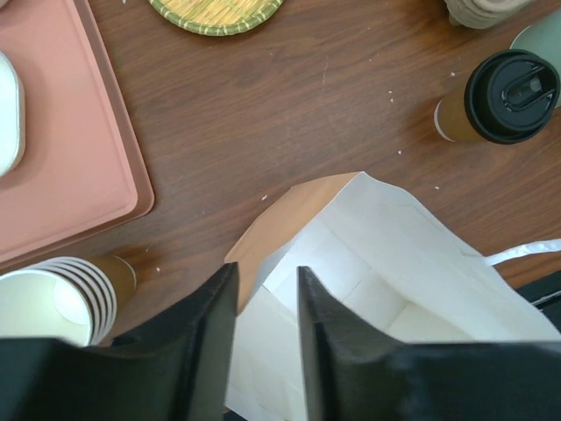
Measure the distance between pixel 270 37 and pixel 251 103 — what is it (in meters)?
0.080

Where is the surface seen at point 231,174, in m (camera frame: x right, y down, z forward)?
(-0.064, -0.046, 0.402)

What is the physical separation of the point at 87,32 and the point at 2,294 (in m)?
0.269

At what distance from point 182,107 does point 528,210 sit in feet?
1.472

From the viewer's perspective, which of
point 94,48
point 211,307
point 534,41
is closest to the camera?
point 211,307

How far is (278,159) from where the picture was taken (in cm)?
40.6

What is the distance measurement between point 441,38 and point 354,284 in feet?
1.038

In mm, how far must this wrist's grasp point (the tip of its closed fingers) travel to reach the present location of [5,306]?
252

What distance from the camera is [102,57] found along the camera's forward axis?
368 millimetres

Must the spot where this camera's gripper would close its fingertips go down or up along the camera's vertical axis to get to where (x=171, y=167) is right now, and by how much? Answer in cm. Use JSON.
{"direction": "up", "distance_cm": 7.7}

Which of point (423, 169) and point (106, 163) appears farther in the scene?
point (423, 169)

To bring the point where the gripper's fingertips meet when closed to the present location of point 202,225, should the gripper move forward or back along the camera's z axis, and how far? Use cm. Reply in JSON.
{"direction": "forward", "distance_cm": 25.5}

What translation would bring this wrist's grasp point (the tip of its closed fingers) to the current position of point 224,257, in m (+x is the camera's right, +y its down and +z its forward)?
(-0.065, 0.028, 0.258)

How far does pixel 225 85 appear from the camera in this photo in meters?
0.396

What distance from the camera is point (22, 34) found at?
360mm

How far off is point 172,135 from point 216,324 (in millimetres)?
353

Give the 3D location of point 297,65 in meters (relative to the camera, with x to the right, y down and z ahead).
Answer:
(0.013, -0.174, 0.402)

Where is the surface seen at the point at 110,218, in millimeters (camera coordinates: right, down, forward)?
(-185, 6, 357)

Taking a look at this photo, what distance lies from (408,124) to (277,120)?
161mm

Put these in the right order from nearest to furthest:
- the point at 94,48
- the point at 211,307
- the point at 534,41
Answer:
1. the point at 211,307
2. the point at 94,48
3. the point at 534,41

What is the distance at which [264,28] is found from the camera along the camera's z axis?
396 millimetres

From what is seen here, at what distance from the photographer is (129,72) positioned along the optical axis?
15.24 inches

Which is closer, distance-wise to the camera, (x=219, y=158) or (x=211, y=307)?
(x=211, y=307)

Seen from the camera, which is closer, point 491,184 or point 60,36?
point 60,36

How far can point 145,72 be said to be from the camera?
0.389m

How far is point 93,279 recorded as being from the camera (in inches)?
11.45

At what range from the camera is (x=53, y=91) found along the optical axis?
36.5cm
